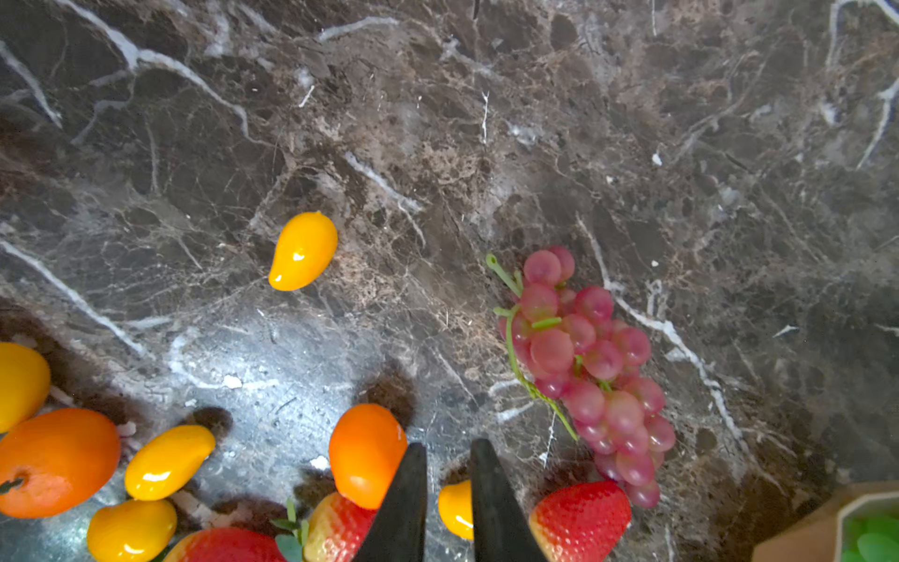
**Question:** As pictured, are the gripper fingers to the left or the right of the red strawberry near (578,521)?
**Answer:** left

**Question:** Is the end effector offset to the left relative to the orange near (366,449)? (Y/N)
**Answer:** N

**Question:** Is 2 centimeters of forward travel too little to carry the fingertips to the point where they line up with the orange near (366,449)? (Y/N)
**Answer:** Y

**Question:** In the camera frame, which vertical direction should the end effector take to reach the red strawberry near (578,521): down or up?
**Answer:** down

